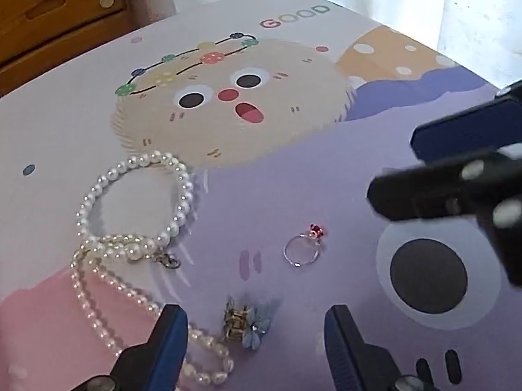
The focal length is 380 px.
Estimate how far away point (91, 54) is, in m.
0.336
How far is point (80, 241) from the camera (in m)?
0.194
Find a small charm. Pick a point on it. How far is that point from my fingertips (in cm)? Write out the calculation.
Where the fingertips would meet: at (257, 308), depth ≈ 13.1 cm
Small charm: at (302, 249), depth ≈ 18.2 cm
Forward = object depth - fingertip depth = 18.2 - 13.1 = 5.1 cm
Right of the fingertips ≈ 2.2 cm
Down from the fingertips ≈ -1.6 cm
Distance = √(forward² + right² + down²) = √(5.1² + 2.2² + (-1.6)²) = 5.8 cm
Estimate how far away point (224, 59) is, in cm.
29.8
